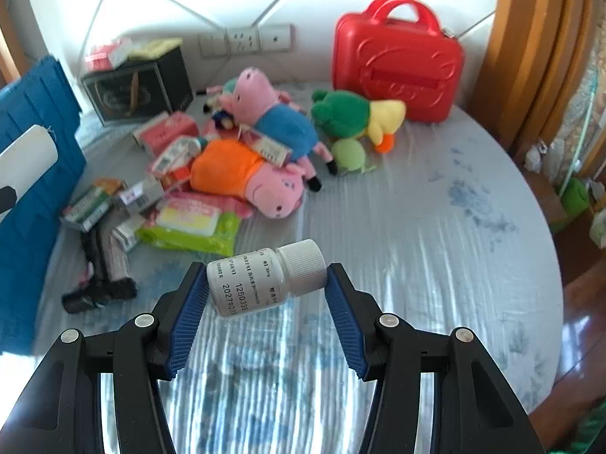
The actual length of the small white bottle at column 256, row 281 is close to 50 mm.
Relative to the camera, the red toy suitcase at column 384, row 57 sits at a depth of 440 mm.
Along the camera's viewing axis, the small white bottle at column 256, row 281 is 104 mm out.
